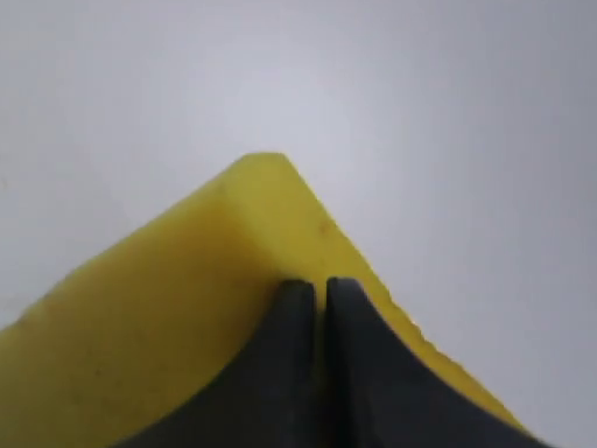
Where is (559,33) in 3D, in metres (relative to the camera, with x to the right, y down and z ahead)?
(0.153, -0.112, 0.330)

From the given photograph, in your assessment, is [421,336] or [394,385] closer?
[394,385]

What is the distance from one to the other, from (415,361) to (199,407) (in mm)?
32

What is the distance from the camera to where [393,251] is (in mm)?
261

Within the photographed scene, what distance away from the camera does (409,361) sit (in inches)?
3.29

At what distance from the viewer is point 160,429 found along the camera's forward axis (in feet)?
0.21

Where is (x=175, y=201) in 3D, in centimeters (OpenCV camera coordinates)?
(-5.5, -1.0, 25.8)

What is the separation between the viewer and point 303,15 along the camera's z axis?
0.31m

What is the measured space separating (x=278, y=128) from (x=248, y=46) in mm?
52

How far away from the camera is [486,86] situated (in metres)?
0.31

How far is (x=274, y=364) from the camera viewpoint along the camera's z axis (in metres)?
0.08

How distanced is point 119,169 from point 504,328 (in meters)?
0.18

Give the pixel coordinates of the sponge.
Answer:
(167, 312)

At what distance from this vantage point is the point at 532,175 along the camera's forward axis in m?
0.29

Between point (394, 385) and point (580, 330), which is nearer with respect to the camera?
point (394, 385)

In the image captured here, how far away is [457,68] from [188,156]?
15.5 centimetres

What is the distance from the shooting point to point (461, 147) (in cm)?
29.0
